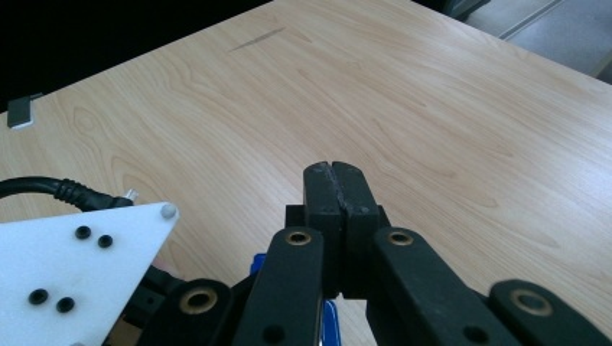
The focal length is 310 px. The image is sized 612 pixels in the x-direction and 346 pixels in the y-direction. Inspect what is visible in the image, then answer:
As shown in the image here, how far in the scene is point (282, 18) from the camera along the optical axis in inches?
17.90

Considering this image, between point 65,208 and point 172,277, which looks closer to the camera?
point 172,277

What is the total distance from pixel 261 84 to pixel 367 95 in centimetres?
12.2

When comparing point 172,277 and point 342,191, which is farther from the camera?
point 172,277

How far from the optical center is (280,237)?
7.1 centimetres

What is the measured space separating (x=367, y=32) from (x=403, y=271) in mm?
431

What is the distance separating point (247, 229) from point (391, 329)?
7.91 inches

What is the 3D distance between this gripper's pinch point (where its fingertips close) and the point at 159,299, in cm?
10.8

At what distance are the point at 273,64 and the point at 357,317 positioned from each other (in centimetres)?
30.2

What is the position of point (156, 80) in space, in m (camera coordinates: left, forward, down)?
(0.177, 0.372, -0.110)

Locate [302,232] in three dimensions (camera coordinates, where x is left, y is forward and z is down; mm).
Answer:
(1, 72, 14)

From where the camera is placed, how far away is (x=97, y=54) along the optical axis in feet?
1.87

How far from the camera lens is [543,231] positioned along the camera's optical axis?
25.2 cm

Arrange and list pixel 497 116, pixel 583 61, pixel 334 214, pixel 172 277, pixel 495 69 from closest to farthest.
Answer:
pixel 334 214 < pixel 172 277 < pixel 497 116 < pixel 495 69 < pixel 583 61

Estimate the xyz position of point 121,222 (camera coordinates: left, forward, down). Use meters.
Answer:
(0.065, 0.110, 0.018)

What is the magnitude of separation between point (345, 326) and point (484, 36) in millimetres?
413

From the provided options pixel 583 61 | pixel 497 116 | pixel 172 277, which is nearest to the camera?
pixel 172 277

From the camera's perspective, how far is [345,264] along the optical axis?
7.9 centimetres

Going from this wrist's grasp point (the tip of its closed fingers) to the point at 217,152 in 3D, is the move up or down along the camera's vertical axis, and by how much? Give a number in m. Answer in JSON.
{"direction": "up", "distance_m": 0.027}

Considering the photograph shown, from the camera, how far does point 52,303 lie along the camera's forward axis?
0.286 feet

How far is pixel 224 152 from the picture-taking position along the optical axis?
0.30m

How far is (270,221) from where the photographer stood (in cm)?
25.9

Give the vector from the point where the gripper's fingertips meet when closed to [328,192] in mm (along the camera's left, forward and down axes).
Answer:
(2, -24, -1)

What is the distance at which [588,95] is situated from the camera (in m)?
0.35

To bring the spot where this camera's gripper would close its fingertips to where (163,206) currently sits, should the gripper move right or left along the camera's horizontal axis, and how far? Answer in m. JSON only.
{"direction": "left", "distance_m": 0.063}

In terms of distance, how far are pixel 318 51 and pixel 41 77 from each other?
0.49 metres

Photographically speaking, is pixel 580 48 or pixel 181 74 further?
pixel 580 48
